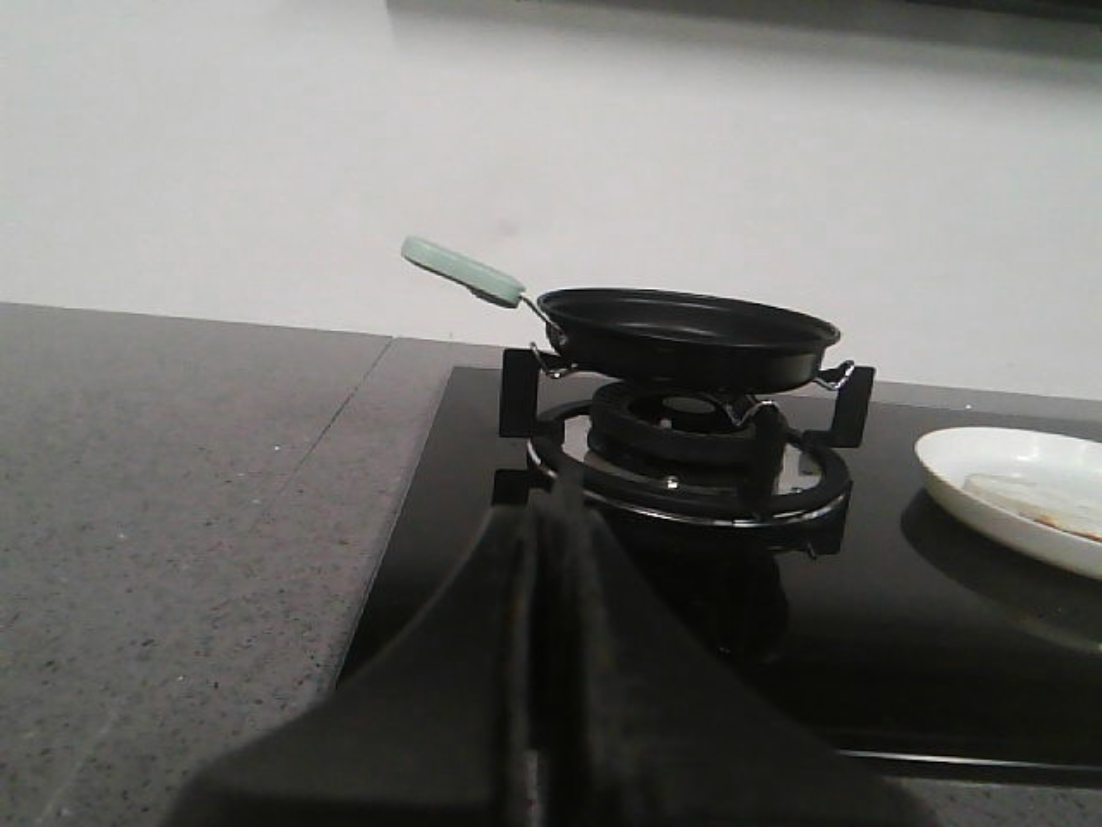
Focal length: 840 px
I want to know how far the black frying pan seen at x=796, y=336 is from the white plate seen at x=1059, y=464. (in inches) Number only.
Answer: 7.1
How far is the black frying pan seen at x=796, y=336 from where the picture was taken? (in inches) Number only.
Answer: 19.4
